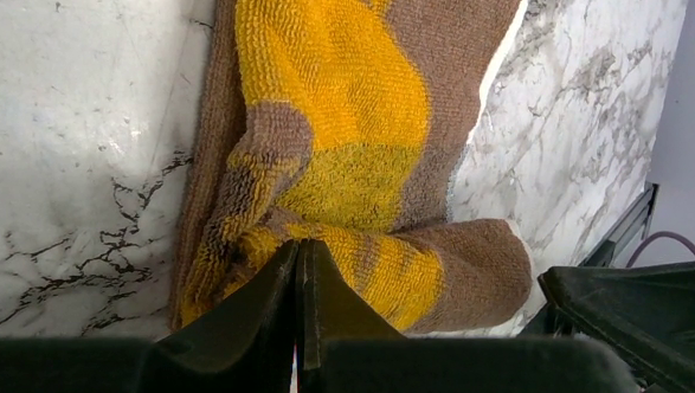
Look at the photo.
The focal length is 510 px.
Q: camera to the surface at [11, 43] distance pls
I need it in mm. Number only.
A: 95
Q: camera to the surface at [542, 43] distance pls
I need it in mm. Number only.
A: 305
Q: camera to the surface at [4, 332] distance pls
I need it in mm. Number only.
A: 108
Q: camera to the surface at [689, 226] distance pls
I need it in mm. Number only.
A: 755
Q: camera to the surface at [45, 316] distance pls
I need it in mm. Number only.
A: 114
